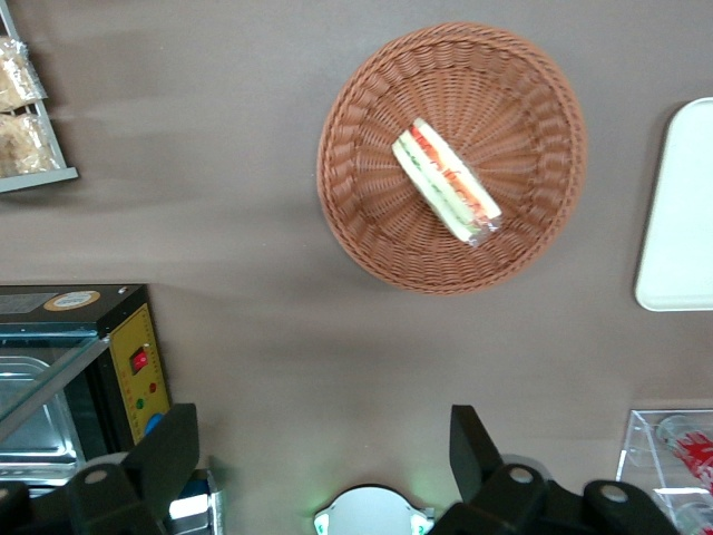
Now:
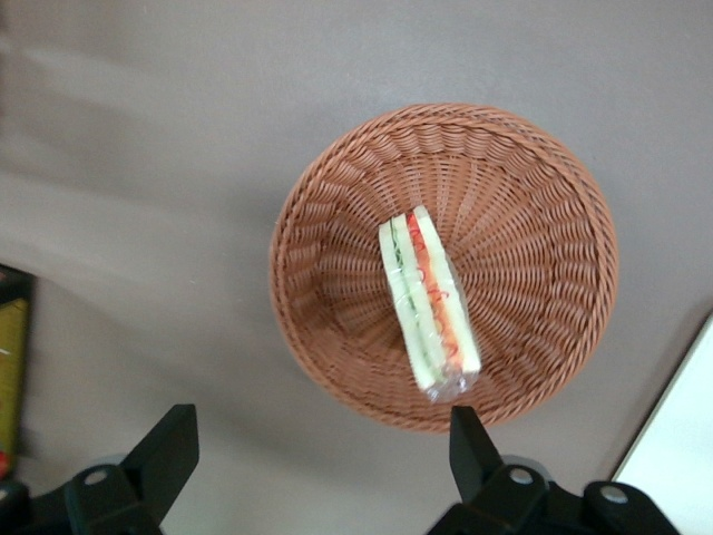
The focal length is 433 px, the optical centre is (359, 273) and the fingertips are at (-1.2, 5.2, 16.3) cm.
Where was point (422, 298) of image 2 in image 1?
[442, 181]
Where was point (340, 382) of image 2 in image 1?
[403, 275]
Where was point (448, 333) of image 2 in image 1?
[469, 196]
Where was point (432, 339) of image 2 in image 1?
[460, 205]
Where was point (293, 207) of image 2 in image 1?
[325, 152]
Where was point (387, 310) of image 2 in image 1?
[418, 210]
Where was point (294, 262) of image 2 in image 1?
[339, 195]
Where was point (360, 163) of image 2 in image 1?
[362, 103]
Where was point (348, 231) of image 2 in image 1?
[369, 159]
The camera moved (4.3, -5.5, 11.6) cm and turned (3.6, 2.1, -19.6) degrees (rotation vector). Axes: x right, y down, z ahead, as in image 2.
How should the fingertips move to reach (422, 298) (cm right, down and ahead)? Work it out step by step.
Match in image 1: (442, 181)
Lens distortion: small
Without the rotation = (442, 181) rotated by (-3.6, -2.1, 19.6) degrees = (446, 239)
Shift in y = 239 − 298 = -59 px
Pixels from centre = 239 − 273 = -34 px
Depth = (focal length × move down − pixels from centre × move ahead) ÷ shift = (433 × (-5.5) − (-34) × 11.6) ÷ (-59) = (-2381.5 − (-394.4)) ÷ (-59) = -1987.1 ÷ (-59) = 33.7 cm
Right of the camera = (x − centre x) × depth ÷ focal length = (422 − 359) × 33.7 ÷ 433 = 4.9 cm
Down from the camera = (y − centre y) × depth ÷ focal length = (298 − 273) × 33.7 ÷ 433 = 1.9 cm
From the fingertips = (right, down, depth) − fingertips = (4.9, 1.9, 33.7) − (-1.2, 5.2, 16.3) = (6.1, -3.3, 17.4) cm
Between the fingers? no
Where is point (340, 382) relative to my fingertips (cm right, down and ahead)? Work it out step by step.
Match in image 1: (403, 275)
Lens distortion: small
Without the rotation = (403, 275) rotated by (-3.6, -2.1, 19.6) degrees = (380, 314)
Shift in y = 314 − 382 = -68 px
Pixels from centre = 314 − 273 = 41 px
Depth = (focal length × move down − pixels from centre × move ahead) ÷ shift = (433 × (-5.5) − 41 × 11.6) ÷ (-68) = (-2381.5 − 475.6) ÷ (-68) = -2857.1 ÷ (-68) = 42.0 cm
Right of the camera = (x − centre x) × depth ÷ focal length = (340 − 359) × 42.0 ÷ 433 = -1.8 cm
Down from the camera = (y − centre y) × depth ÷ focal length = (382 − 273) × 42.0 ÷ 433 = 10.6 cm
From the fingertips = (right, down, depth) − fingertips = (-1.8, 10.6, 42.0) − (-1.2, 5.2, 16.3) = (-0.6, 5.4, 25.7) cm
Between the fingers? no
